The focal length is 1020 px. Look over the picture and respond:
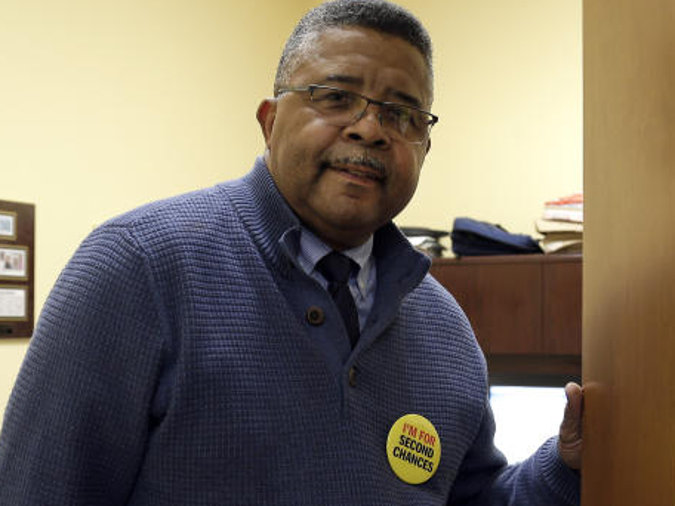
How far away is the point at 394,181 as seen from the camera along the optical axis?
1408mm

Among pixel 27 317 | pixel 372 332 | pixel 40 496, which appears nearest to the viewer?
pixel 40 496

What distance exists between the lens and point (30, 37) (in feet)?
11.0

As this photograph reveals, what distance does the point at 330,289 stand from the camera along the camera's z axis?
1.44 m

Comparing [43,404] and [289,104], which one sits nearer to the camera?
[43,404]

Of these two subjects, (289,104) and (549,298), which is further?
(549,298)

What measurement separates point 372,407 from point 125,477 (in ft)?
1.12

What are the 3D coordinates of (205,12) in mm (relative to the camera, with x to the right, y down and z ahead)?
(-540, -970, 4213)

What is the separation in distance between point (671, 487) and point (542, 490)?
610mm

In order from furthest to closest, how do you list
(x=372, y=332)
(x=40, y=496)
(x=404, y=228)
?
(x=404, y=228)
(x=372, y=332)
(x=40, y=496)

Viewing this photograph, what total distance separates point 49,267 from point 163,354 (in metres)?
2.33

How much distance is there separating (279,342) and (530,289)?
219 cm

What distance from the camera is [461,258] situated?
11.4ft

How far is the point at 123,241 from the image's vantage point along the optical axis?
4.12ft

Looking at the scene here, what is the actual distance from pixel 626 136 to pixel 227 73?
11.5ft

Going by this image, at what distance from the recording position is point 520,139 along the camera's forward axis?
4341 millimetres

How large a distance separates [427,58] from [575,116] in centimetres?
286

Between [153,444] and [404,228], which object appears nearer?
[153,444]

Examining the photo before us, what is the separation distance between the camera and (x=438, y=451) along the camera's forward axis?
55.3 inches

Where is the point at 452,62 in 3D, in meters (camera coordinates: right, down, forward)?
(0.49, -0.82, 4.53)

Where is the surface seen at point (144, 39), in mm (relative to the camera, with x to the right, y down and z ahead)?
(-723, -794, 3858)

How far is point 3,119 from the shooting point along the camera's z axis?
3224 millimetres

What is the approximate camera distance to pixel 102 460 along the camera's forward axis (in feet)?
3.87
